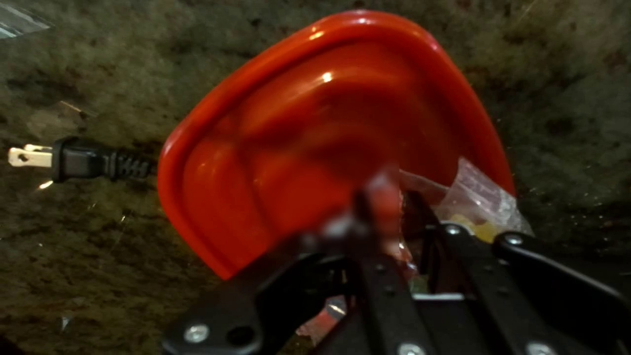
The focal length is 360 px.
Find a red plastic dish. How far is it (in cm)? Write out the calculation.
Location: (351, 100)
Endpoints: (158, 182), (472, 90)
Size in pixels = √((472 - 158)² + (182 - 90)²) = 327 px
Real size ≈ 14.5 cm
Distance from the camera = focal length × real size / size in pixels = 360 × 14.5 / 327 = 16.0 cm
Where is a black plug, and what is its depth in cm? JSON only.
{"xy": [80, 158], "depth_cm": 15.7}
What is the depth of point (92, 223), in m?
0.20
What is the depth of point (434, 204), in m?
0.17
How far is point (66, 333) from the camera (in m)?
0.25
